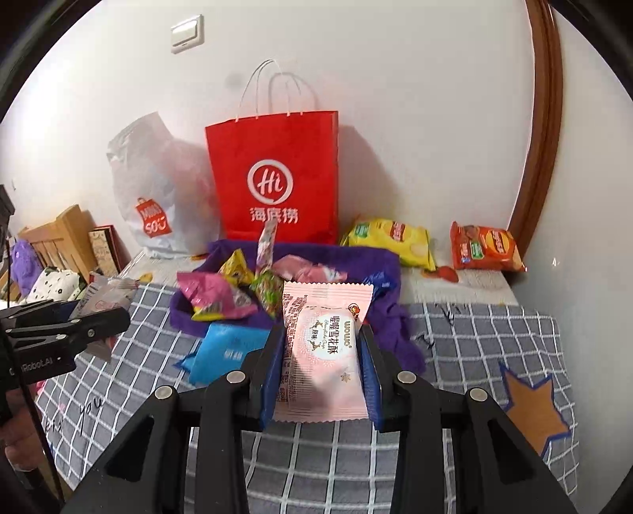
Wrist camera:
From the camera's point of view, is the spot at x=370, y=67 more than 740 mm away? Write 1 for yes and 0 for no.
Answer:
0
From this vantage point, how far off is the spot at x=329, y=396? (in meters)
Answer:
About 0.093 m.
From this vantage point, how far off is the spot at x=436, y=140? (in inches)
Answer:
About 16.2 in.
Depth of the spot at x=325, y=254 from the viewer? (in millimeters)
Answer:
About 452 mm.
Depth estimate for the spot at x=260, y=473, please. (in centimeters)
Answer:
About 18.3 cm.
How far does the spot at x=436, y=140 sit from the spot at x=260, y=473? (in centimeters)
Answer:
About 61.1 cm.
